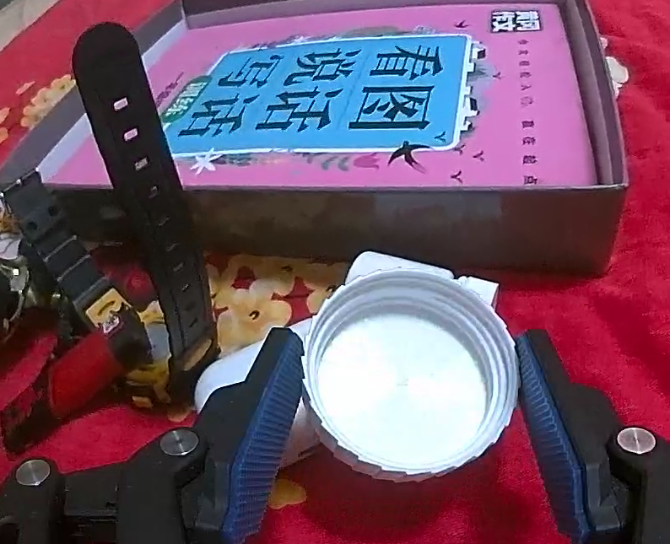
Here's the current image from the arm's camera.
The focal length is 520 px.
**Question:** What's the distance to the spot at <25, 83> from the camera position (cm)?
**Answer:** Estimated at 38.4 cm.

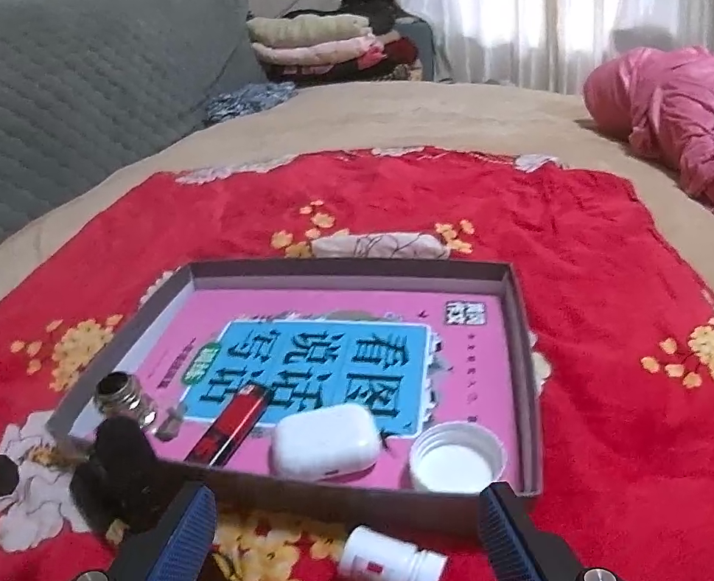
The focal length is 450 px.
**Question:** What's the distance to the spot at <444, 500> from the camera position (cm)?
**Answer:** Estimated at 18.6 cm.

